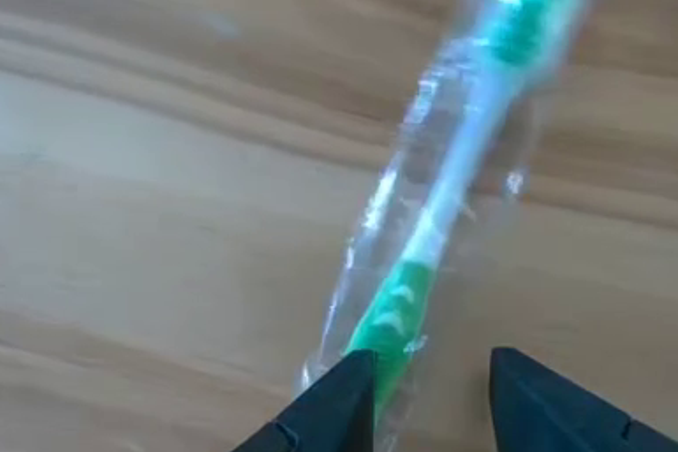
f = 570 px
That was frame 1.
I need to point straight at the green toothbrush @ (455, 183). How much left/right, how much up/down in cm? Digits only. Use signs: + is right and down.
[0, -4]
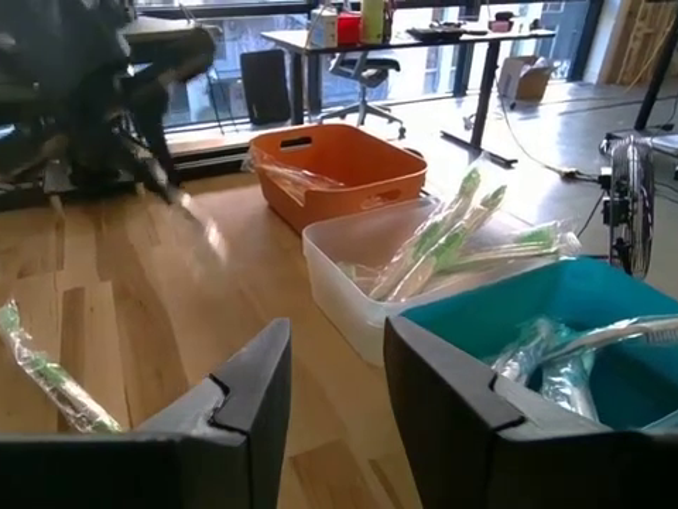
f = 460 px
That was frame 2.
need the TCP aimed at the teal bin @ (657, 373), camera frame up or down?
down
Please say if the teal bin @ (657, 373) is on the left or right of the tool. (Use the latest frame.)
right
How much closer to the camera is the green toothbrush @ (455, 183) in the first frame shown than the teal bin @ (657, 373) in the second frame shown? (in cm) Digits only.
21
